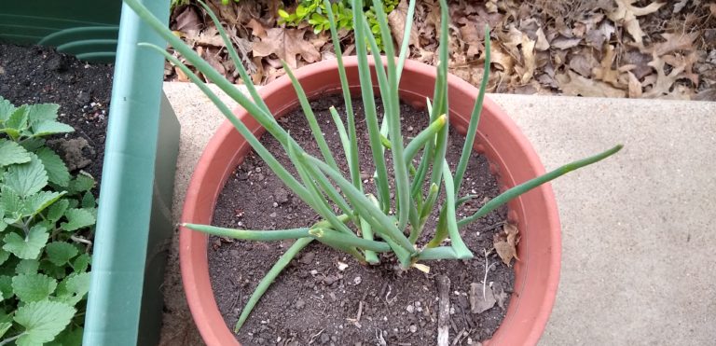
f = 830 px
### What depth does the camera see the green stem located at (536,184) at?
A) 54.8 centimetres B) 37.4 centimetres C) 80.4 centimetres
A

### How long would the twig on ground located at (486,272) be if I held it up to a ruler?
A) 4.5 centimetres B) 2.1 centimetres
A

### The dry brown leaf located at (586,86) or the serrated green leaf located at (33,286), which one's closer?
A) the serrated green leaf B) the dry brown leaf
A

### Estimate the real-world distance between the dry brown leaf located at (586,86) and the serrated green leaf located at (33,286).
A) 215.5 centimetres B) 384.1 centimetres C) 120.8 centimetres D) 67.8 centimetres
D

